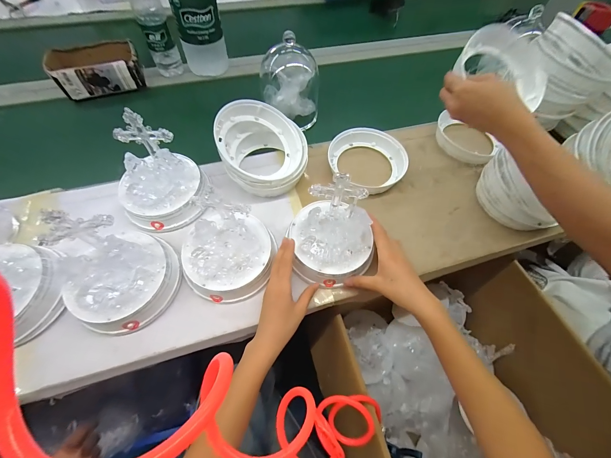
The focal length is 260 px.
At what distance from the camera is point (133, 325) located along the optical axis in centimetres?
37.3

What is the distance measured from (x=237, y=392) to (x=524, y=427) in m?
0.319

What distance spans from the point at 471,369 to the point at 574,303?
480mm

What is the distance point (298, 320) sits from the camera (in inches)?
14.54

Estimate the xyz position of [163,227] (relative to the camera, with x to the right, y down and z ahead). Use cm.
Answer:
(-24.3, -0.3, 45.0)

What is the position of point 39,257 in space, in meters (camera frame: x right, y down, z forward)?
(-0.389, 0.041, 0.386)

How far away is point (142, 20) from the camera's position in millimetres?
557

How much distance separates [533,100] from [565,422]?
594 mm

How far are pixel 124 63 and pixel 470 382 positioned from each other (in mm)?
854

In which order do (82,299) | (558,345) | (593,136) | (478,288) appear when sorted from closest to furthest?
(82,299), (593,136), (558,345), (478,288)

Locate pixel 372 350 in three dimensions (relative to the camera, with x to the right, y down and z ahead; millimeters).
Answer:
(157, 287, 624)

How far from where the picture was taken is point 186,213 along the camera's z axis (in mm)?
456

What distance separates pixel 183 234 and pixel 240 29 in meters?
0.553

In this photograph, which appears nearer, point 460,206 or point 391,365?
point 460,206

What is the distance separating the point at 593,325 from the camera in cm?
55.3

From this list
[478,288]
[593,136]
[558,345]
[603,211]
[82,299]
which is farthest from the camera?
[478,288]

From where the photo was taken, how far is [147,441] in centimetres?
61.2

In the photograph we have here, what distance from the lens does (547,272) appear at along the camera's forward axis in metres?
0.642

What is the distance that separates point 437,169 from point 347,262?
12.11 inches

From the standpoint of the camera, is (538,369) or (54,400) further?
(538,369)

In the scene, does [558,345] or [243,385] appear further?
[558,345]

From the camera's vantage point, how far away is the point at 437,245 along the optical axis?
0.466 metres

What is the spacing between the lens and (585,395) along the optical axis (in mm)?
467
